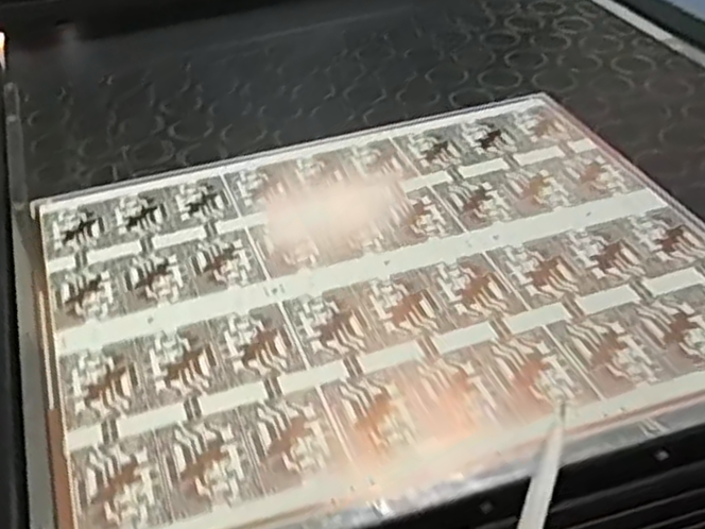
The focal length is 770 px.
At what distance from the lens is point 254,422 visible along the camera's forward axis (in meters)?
0.465

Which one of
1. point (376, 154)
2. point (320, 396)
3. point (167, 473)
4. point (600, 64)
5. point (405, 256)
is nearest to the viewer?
point (167, 473)

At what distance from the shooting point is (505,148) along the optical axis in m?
0.713

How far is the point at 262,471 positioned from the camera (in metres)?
0.437

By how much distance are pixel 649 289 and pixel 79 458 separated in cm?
40.0

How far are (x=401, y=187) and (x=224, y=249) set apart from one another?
0.526 ft

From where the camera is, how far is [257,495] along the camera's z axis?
42.5 cm

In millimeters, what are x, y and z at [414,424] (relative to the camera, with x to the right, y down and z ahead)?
(36, 96, 465)

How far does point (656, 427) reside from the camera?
462 millimetres

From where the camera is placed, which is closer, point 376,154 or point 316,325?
point 316,325

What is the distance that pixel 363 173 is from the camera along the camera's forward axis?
680 mm

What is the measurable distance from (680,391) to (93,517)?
35.5 centimetres

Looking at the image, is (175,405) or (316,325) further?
(316,325)

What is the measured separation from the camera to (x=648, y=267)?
58.5 cm

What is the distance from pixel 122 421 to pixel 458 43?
600 mm

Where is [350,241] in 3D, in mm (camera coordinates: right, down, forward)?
(-3, -17, 605)

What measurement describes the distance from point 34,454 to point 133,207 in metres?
0.260

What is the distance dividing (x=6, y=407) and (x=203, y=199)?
0.253m

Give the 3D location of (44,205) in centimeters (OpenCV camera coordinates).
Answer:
(-26.6, -5.1, 64.6)

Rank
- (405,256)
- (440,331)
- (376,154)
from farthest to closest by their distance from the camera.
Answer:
(376,154) → (405,256) → (440,331)

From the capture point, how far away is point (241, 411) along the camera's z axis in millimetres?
472

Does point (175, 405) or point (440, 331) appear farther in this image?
point (440, 331)

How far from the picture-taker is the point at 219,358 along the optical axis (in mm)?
508
